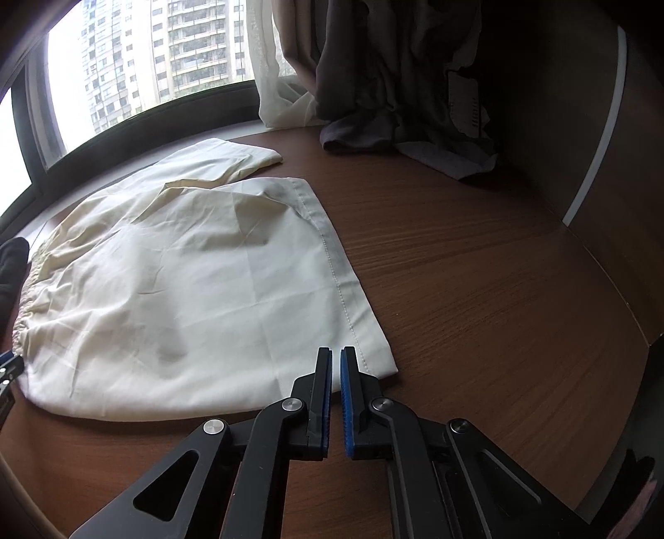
Query: Give me the depth of the surface at (226, 94). (Unit: centimeters) A rough figure will do.
Result: I'd say 40 centimeters.
Query: how far away is the surface at (416, 77) from the camera in this shot
(Unit: centimeters) A rough figure will do.
Result: I'd say 28 centimeters.
Query: which one closer to camera, the surface at (270, 227) or the surface at (319, 318)?
Result: The closer one is the surface at (319, 318).
Query: Depth check: which is nearer the camera, the surface at (199, 236) or the surface at (489, 193)?
Result: The surface at (199, 236) is closest.
Query: Quick check: how far is the surface at (270, 227) from the surface at (489, 193) in centimeters? A rough figure will do.
Result: I get 30 centimeters.
Query: Estimate the distance from the camera to the surface at (176, 276). (Unit: centimeters) A rough figure will do.
Result: The depth is 18 centimeters.
Query: How far is the surface at (416, 77) from the surface at (319, 318) in centimeters? A rough figure will do.
Result: Looks like 38 centimeters.
